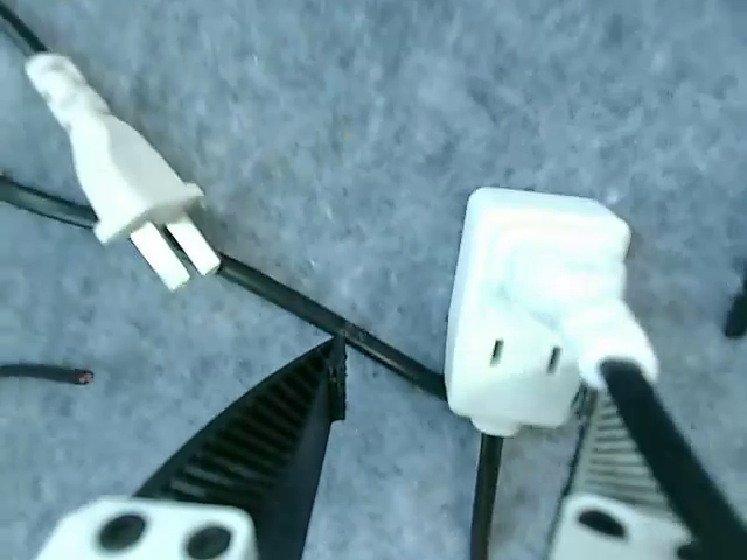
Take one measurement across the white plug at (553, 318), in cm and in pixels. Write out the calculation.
Physical size ≈ 5.1 cm
Edge pixels: (546, 426), (563, 196)
Apparent size = √((563 - 546)² + (426 - 196)²) = 231 px
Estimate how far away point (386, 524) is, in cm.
15.2
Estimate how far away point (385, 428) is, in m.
0.140
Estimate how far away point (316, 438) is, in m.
0.110
